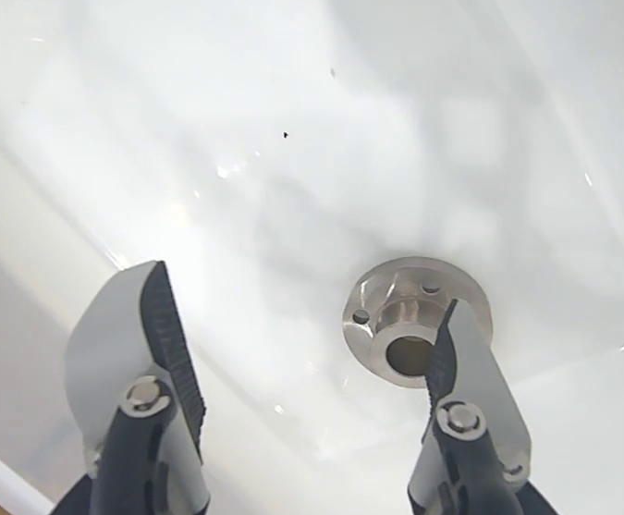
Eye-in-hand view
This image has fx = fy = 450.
How far away from the viewer does the point at (186, 277) sit?

Roughly 0.193 m.

I need to know: is the point at (345, 434) over 0.09 m from the camera? Return a boolean.

true

Which has the larger distance to the camera, the point at (106, 60) or the point at (270, 441)?

Looks like the point at (270, 441).

How far does the point at (20, 266) sit from the point at (345, 434)?

About 0.182 m apart.

What's the camera's distance to the point at (173, 169)?

Around 0.172 m.

